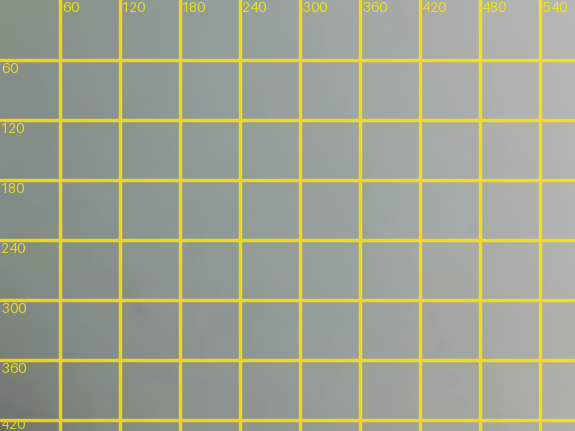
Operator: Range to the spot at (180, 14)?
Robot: around 79.9 centimeters
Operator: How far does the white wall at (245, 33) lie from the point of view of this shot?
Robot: around 79.0 centimeters
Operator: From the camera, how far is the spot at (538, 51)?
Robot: around 74.5 centimeters
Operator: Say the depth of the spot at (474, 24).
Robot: around 75.2 centimeters
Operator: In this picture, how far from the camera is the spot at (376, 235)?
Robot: around 79.7 centimeters
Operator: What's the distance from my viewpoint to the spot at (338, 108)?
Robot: around 78.5 centimeters
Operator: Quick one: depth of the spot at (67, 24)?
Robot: around 82.2 centimeters
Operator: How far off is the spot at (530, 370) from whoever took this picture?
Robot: around 79.0 centimeters
